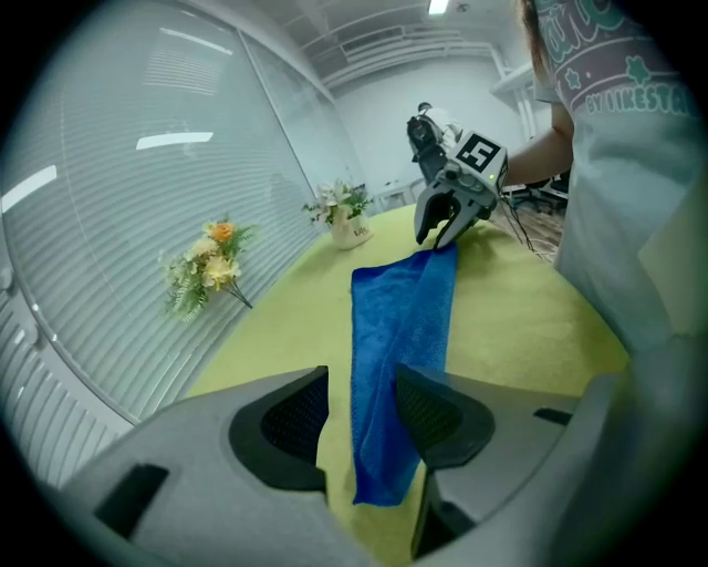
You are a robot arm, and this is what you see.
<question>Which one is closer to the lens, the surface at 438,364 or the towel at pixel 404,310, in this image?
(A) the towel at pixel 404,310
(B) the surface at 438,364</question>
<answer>(B)</answer>
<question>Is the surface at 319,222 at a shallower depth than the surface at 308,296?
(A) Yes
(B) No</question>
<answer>(B)</answer>
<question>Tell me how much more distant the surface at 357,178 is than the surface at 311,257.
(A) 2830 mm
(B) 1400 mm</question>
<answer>(B)</answer>
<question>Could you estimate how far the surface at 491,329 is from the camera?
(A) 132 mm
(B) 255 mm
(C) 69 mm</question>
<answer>(A)</answer>
